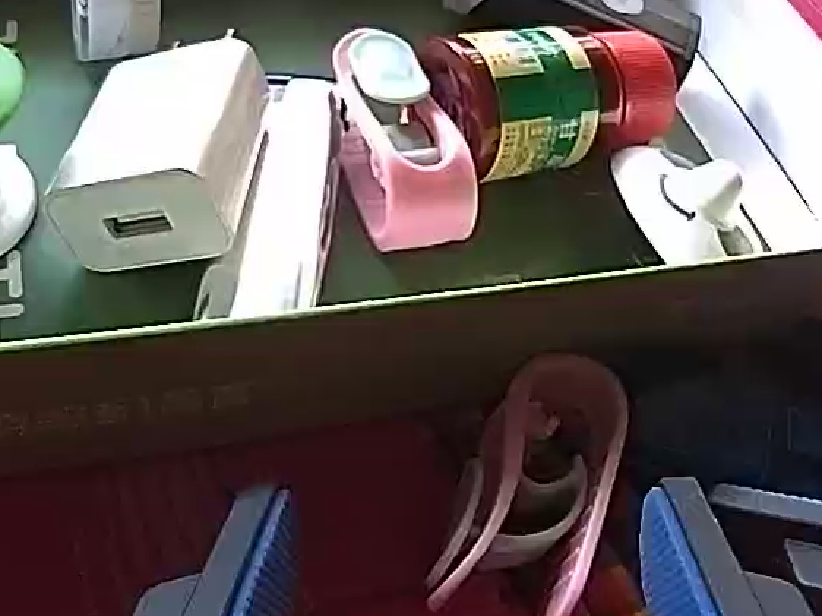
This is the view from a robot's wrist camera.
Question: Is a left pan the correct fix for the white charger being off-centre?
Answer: Yes.

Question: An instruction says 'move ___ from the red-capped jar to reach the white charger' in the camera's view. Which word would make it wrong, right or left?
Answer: Right.

